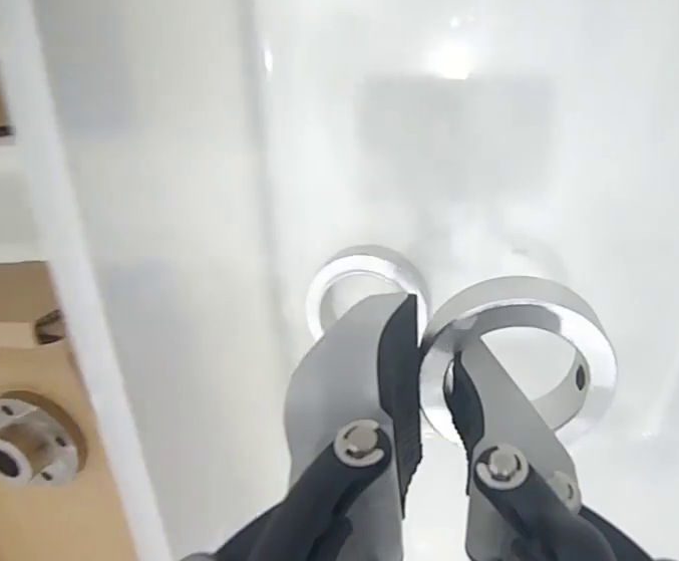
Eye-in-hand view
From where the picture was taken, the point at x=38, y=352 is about 0.252m away.
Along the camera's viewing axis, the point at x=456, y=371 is 0.118m out.
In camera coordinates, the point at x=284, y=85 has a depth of 0.185m.
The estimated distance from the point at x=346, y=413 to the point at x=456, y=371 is 0.036m.
